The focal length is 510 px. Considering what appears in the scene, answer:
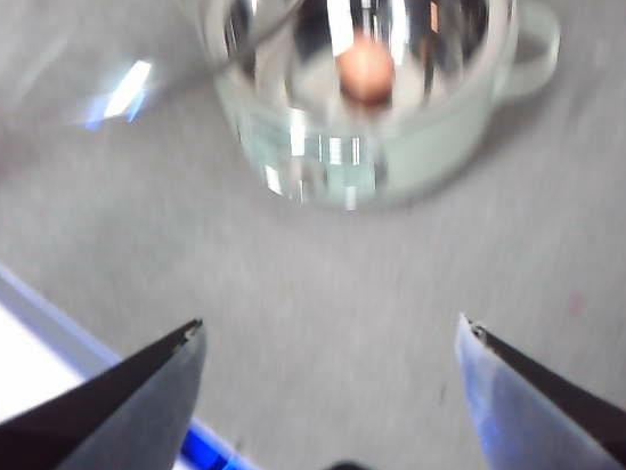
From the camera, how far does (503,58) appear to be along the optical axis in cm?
35.0

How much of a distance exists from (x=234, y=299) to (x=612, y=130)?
14.73 inches

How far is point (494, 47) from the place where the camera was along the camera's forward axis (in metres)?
0.356

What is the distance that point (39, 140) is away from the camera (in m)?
0.531

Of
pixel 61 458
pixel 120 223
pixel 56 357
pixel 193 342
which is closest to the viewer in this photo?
pixel 61 458

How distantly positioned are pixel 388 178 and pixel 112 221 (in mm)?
264

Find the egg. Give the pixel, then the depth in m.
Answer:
[365, 70], 0.464 m

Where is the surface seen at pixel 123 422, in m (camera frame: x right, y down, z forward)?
(-0.032, 0.032, 0.089)

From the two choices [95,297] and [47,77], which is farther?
[47,77]

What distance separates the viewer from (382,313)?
1.396ft

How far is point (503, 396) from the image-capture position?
0.343 feet

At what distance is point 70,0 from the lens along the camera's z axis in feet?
1.976

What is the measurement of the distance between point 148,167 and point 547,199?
0.371 metres

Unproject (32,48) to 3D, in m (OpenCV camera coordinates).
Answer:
(-0.305, -0.204, 0.579)

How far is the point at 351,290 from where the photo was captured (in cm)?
43.6

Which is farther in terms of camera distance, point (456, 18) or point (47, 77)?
point (47, 77)

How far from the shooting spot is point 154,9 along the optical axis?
22.94 inches

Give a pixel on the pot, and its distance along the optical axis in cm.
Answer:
[423, 132], 35.2 cm

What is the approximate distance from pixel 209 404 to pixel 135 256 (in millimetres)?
150

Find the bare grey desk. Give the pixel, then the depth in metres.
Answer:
(343,292), 0.436 metres
